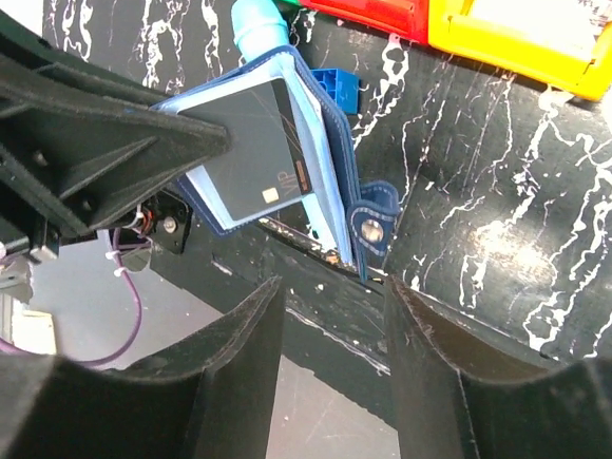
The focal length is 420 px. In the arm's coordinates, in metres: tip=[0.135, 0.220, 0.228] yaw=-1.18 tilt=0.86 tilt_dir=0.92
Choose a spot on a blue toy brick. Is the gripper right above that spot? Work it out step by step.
Blue toy brick: pixel (341, 83)
Where the gripper would land: (470, 223)
Error right in the image ~ -0.099 m
Error up in the image ~ 0.110 m
Image right, in the arm's axes = (cos(yaw), sin(yaw)) = (cos(-1.18), sin(-1.18)) = (0.381, -0.925)
Image up, in the arm's axes = (-sin(yaw), cos(yaw)) = (0.925, 0.381)
Move = error right * image right + error up * image up = -0.099 * (0.381, -0.925) + 0.110 * (0.925, 0.381) = (0.064, 0.133) m
Goal = tip + move = (0.135, 0.220) + (0.064, 0.133) = (0.199, 0.353) m
Distance to move = sqrt(0.064**2 + 0.133**2) = 0.148 m
Lined up (within 0.02 m)? 0.148 >= 0.02, so no
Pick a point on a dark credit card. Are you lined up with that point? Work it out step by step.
Dark credit card: pixel (261, 173)
Where the gripper would land: (470, 223)
Error right in the image ~ -0.082 m
Error up in the image ~ 0.039 m
Image right, in the arm's axes = (cos(yaw), sin(yaw)) = (cos(-1.18), sin(-1.18)) = (0.381, -0.925)
Image up, in the arm's axes = (-sin(yaw), cos(yaw)) = (0.925, 0.381)
Move = error right * image right + error up * image up = -0.082 * (0.381, -0.925) + 0.039 * (0.925, 0.381) = (0.005, 0.091) m
Goal = tip + move = (0.135, 0.220) + (0.005, 0.091) = (0.140, 0.311) m
Distance to move = sqrt(0.005**2 + 0.091**2) = 0.091 m
Lined up (within 0.02 m)? 0.091 >= 0.02, so no
